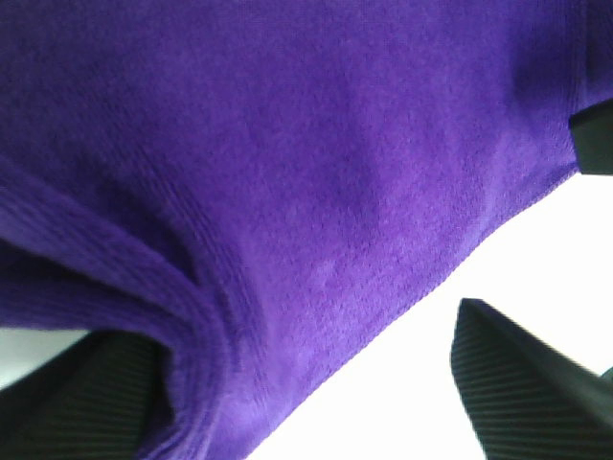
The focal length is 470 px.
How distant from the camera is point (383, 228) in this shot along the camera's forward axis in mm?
136

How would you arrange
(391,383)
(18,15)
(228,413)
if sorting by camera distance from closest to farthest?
(18,15) → (228,413) → (391,383)

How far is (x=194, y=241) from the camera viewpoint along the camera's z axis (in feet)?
0.349

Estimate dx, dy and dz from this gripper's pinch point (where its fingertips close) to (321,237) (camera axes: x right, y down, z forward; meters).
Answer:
(0.005, -0.024, 0.007)

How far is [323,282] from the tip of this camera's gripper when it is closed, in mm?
17

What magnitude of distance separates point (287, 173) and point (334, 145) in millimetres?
15

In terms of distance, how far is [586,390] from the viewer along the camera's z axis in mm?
77

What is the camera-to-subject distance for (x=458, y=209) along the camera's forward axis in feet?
0.501

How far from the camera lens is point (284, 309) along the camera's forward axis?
0.418 ft

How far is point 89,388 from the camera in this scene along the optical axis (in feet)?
0.280

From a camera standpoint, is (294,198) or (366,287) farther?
(366,287)

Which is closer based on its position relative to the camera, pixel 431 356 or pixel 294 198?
pixel 294 198

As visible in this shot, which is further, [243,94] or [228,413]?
[228,413]

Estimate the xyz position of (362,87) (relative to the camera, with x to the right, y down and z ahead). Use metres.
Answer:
(0.015, -0.031, 0.120)

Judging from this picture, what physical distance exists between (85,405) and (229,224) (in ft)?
0.150

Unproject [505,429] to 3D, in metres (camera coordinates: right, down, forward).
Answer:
(0.040, 0.044, 0.095)

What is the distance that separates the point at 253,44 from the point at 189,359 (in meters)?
0.073

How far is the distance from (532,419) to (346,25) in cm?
9.1

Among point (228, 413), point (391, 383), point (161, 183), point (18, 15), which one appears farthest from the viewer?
point (391, 383)

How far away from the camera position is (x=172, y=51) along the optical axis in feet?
0.308

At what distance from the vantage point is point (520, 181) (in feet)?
0.554

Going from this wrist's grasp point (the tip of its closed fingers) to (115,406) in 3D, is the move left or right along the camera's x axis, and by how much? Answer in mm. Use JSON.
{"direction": "left", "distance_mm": 38}

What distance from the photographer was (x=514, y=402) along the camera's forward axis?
91 millimetres

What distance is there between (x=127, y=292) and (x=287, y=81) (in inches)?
2.29

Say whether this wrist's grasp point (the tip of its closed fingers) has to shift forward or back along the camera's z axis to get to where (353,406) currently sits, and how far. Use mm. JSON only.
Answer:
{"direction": "forward", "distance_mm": 35}

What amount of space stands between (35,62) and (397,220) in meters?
0.096

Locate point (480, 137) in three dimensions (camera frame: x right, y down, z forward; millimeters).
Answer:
(56, -23, 152)
